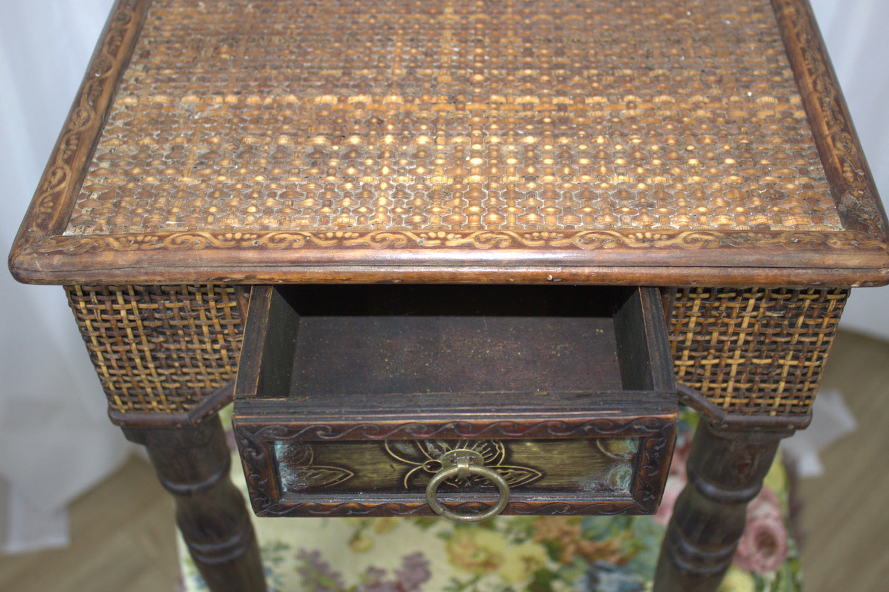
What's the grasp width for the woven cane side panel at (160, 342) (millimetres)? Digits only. 80
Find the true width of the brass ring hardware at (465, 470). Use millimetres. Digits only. 36
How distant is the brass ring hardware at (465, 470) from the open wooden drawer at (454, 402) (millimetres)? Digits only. 38
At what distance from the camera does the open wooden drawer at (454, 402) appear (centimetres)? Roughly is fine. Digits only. 60
